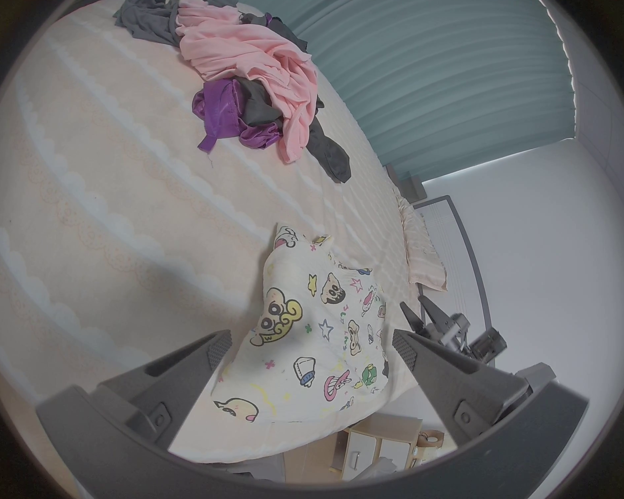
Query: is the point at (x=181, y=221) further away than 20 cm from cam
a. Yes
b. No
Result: b
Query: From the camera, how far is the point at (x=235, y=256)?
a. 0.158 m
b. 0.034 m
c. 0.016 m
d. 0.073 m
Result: a
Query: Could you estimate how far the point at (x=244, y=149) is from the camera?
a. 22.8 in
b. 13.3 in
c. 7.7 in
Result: c
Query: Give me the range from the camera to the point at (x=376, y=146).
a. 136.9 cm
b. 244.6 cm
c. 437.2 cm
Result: a
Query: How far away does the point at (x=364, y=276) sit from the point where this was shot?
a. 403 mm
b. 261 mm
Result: b
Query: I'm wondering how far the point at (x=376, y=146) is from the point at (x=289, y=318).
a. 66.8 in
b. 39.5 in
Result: a
